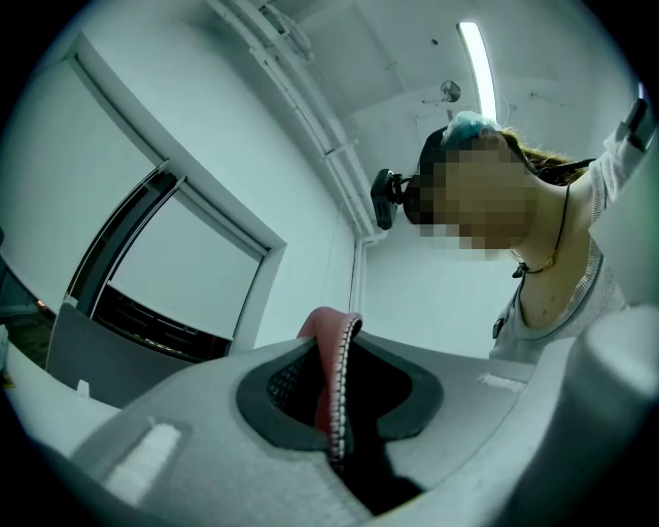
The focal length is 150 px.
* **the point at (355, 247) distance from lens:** 216.7 centimetres
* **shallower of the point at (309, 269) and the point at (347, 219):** the point at (309, 269)
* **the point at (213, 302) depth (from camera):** 70.9 centimetres
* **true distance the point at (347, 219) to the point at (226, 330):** 183.9 centimetres
